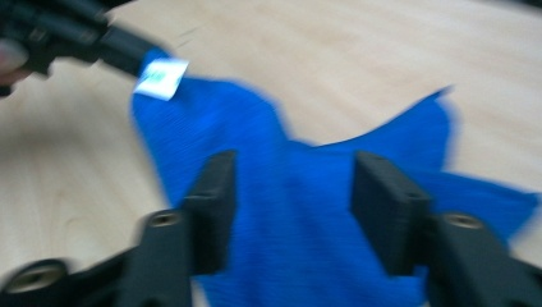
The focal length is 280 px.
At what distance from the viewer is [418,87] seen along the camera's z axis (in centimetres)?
24.5

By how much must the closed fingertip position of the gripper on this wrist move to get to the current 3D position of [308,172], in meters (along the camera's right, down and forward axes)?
(0.017, 0.006, 0.074)

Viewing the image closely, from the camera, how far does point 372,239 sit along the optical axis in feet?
0.26

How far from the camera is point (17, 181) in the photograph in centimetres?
21.4

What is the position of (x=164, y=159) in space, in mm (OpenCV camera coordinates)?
(-71, 4, 187)

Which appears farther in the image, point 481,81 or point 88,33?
point 481,81

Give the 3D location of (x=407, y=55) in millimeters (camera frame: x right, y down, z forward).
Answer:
(136, -97, 275)

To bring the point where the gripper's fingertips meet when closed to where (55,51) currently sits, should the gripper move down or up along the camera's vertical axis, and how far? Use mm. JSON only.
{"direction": "up", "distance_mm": 66}

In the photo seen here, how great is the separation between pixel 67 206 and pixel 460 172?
27.5cm

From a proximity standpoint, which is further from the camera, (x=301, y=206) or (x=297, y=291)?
(x=301, y=206)

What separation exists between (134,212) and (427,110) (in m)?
0.23

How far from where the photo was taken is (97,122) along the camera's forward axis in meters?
0.25

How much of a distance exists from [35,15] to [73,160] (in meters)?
0.11

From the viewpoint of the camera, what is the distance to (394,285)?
13.6 centimetres

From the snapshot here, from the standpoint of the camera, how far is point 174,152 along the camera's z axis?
187mm

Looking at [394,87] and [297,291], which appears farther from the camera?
[394,87]

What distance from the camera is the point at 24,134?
0.25 meters

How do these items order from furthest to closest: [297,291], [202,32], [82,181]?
[202,32]
[82,181]
[297,291]

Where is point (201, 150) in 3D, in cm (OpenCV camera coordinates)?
(-4.6, -0.2, 18.6)

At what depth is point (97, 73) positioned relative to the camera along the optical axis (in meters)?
0.30

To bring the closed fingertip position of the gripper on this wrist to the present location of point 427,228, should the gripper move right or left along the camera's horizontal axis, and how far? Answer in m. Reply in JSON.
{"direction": "right", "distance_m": 0.030}

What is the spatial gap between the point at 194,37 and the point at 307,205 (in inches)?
10.19

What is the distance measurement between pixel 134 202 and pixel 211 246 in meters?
0.15

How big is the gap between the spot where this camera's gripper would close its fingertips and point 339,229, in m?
0.07

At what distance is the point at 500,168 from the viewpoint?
7.38 inches

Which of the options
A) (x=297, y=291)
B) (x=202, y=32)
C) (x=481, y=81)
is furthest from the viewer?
(x=202, y=32)

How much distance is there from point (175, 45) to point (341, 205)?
0.27 meters
